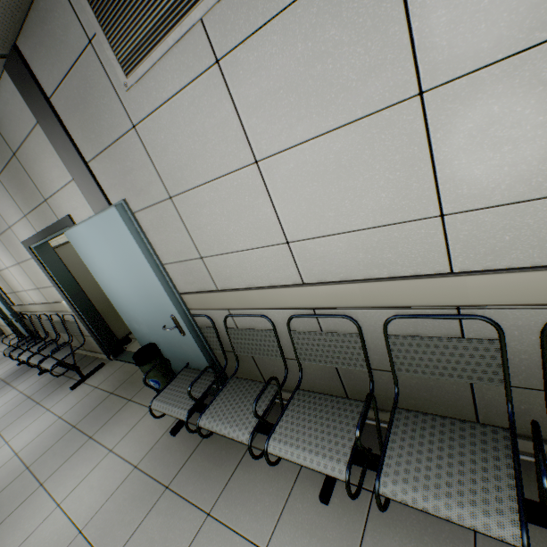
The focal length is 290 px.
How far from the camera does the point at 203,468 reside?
7.54ft

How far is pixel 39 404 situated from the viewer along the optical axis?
437cm

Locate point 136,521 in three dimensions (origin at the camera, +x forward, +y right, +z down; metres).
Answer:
(2.13, -1.00, 1.81)

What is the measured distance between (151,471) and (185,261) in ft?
5.96

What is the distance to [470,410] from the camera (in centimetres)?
166

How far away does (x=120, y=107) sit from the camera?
1.84 meters

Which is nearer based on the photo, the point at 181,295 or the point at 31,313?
the point at 181,295

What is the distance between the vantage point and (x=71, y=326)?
186 inches

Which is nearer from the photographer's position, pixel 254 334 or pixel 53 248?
pixel 254 334

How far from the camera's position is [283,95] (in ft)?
4.25

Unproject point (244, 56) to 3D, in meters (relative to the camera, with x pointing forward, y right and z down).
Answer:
(1.30, -0.13, -0.99)

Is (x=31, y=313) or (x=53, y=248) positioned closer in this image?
(x=53, y=248)

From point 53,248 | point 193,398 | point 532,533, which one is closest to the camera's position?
point 532,533

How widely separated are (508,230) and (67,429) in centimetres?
465

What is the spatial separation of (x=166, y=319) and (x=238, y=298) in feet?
2.87

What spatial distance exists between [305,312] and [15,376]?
6.96 meters

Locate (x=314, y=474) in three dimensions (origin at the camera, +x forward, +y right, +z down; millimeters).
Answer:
(1931, 277, 1345)

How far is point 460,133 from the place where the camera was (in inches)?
41.1

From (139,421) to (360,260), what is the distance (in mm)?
2993

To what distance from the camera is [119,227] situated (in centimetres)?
219

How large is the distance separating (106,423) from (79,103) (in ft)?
10.6

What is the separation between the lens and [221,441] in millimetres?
2467

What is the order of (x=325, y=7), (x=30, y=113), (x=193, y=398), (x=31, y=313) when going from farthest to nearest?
(x=31, y=313) > (x=30, y=113) > (x=193, y=398) > (x=325, y=7)
